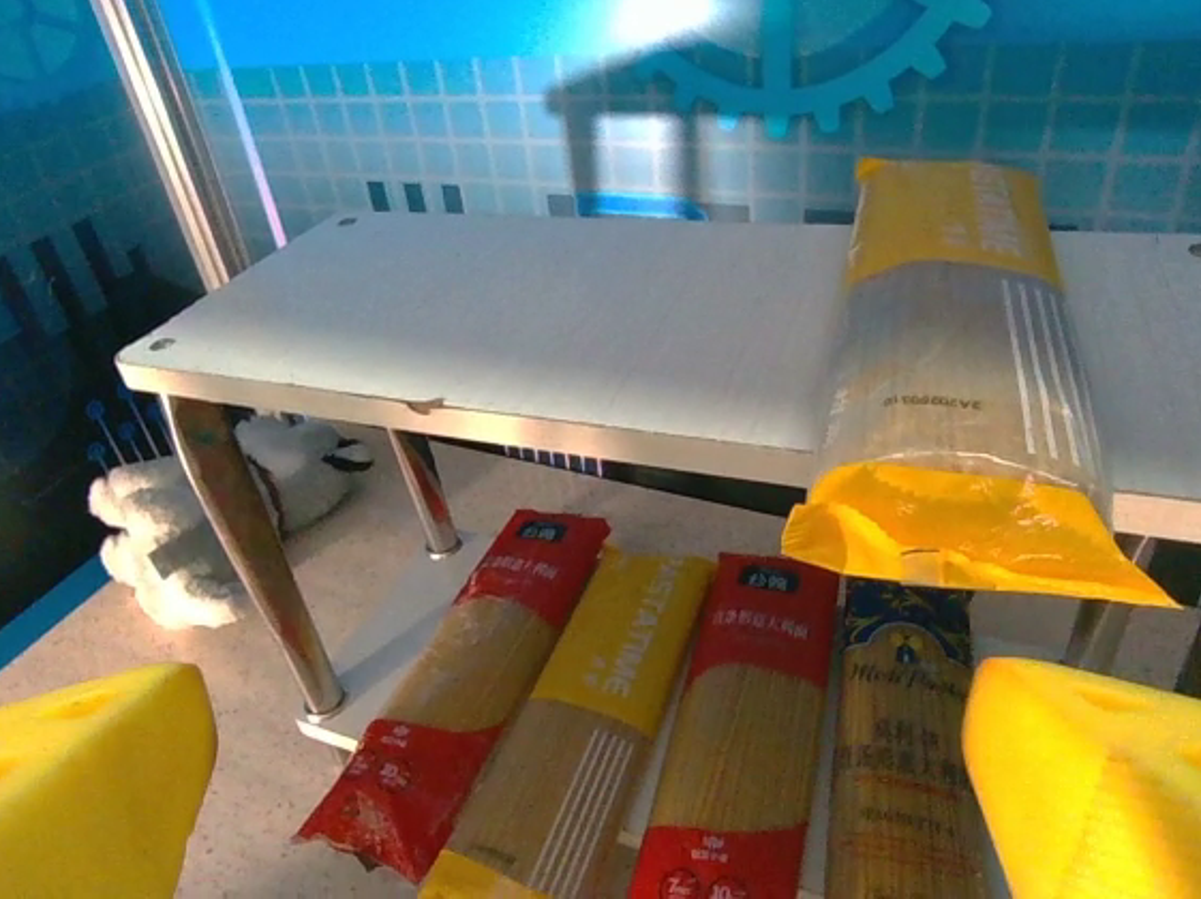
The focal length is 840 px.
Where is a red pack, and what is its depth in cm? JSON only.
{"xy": [397, 797], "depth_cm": 46.5}
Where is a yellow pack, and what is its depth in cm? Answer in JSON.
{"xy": [964, 480], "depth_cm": 22.1}
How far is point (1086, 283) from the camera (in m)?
0.352
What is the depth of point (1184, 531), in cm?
24.6
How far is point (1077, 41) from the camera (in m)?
0.481
